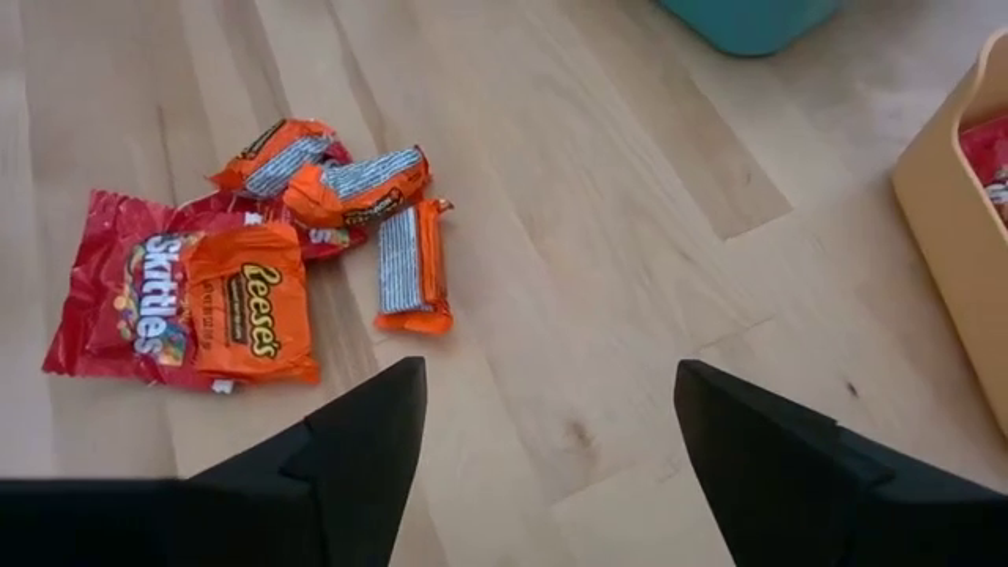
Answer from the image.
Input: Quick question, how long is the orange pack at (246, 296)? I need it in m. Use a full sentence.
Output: The span of the orange pack at (246, 296) along its longest direction is 0.068 metres.
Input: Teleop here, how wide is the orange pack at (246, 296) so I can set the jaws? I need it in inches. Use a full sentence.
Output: The real width of the orange pack at (246, 296) is roughly 1.9 inches.
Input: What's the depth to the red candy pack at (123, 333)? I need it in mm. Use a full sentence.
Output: The distance from the camera to the red candy pack at (123, 333) is 215 millimetres.
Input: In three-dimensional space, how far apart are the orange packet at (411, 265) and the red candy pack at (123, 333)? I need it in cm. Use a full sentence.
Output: The actual distance between the orange packet at (411, 265) and the red candy pack at (123, 333) is close to 12.6 centimetres.
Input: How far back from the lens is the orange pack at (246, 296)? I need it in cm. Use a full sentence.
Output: The camera sees the orange pack at (246, 296) at a depth of 22.5 centimetres.
